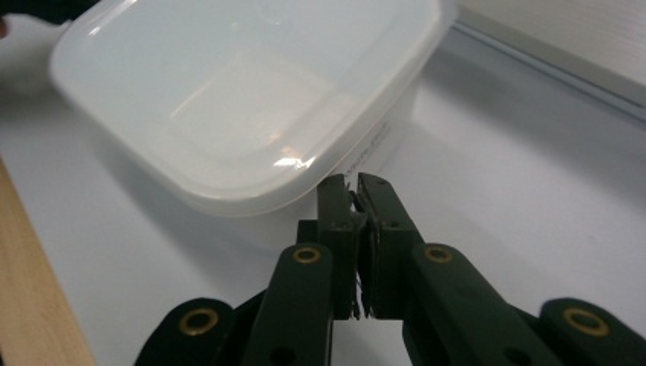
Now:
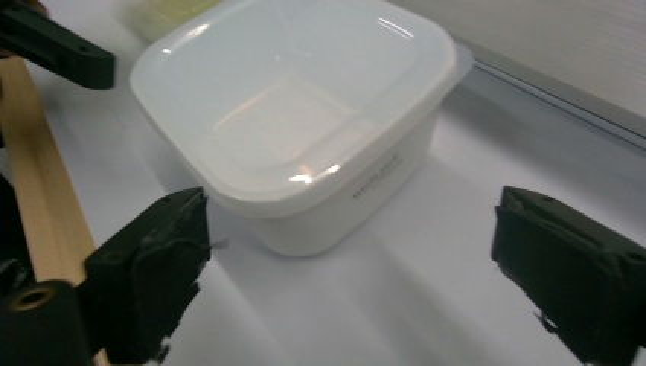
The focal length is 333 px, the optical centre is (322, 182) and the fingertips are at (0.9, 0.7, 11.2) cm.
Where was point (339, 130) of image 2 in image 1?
[320, 103]
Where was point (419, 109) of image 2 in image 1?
[402, 77]
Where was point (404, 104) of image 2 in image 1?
[383, 70]
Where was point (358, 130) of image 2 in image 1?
[340, 105]
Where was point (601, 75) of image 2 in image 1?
[587, 34]
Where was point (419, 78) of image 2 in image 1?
[398, 39]
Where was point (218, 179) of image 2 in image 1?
[186, 177]
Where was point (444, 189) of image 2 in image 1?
[428, 161]
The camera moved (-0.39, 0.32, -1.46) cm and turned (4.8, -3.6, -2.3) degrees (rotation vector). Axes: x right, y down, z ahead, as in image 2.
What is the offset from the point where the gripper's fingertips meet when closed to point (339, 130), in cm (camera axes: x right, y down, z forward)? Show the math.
In image 1: (320, 103)
Lens distortion: small
Corrected for the turn = (320, 103) rotated by (-4.8, 3.6, 2.3) degrees = (343, 132)
Parallax in x = 343 − 339 = 4 px, too small to triangulate
Depth by eye ≈ 11.7 cm
Right of the camera = (x − centre x) × depth / focal length = (339 − 322) × 11.7 / 333 = 0.6 cm
Down from the camera = (y − centre y) × depth / focal length = (130 − 182) × 11.7 / 333 = -1.8 cm
Offset = (right, down, depth) − fingertips = (0.6, -1.8, 11.7) − (0.9, 0.7, 11.2) = (-0.3, -2.5, 0.5) cm
Between the fingers? no
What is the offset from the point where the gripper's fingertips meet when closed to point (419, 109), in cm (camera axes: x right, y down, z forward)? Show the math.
In image 1: (402, 77)
Lens distortion: small
Corrected for the turn = (402, 77) rotated by (-4.8, 3.6, 2.3) degrees = (426, 109)
Parallax in x = 426 − 419 = 7 px, too small to triangulate
Depth by eye ≈ 12.2 cm
Right of the camera = (x − centre x) × depth / focal length = (419 − 322) × 12.2 / 333 = 3.6 cm
Down from the camera = (y − centre y) × depth / focal length = (109 − 182) × 12.2 / 333 = -2.7 cm
Offset = (right, down, depth) − fingertips = (3.6, -2.7, 12.2) − (0.9, 0.7, 11.2) = (2.7, -3.4, 1.0) cm
Between the fingers? no
